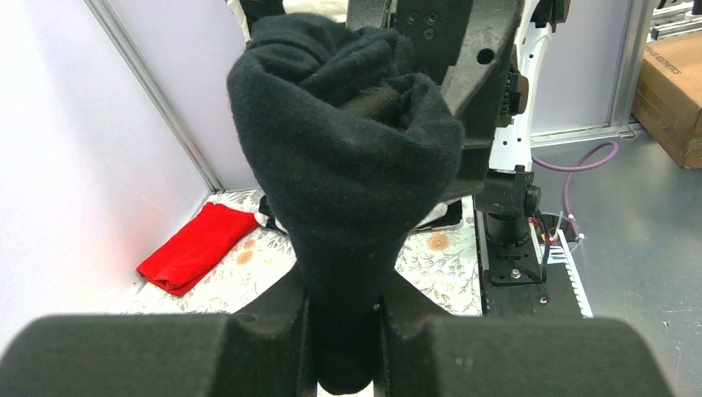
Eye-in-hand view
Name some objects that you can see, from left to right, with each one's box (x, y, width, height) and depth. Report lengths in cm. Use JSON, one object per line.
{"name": "red folded cloth", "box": [137, 203, 120, 94], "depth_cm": 76.0}
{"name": "brown cardboard box", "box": [632, 31, 70, 138], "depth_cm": 60.3}

